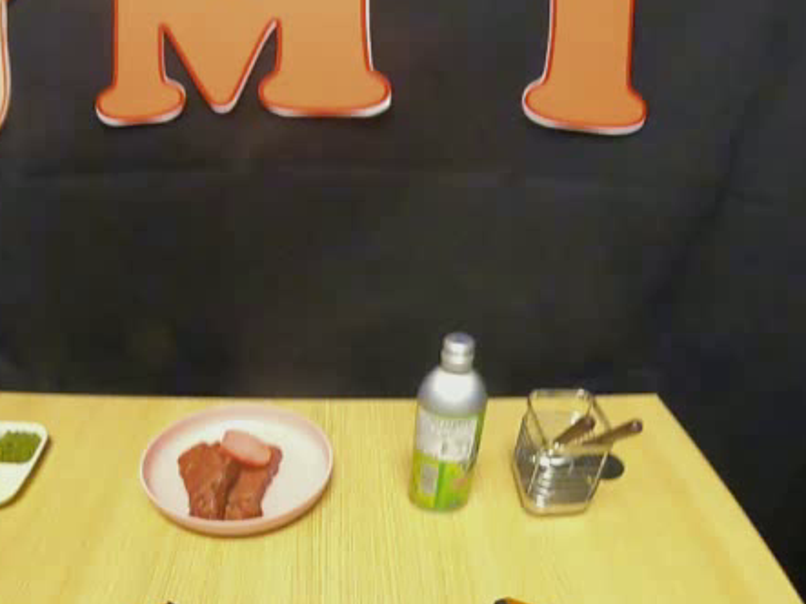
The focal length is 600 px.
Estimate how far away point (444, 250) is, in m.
0.749
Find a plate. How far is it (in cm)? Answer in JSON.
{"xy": [301, 477], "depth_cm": 66.1}
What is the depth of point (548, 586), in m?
0.493
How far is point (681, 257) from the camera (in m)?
0.705
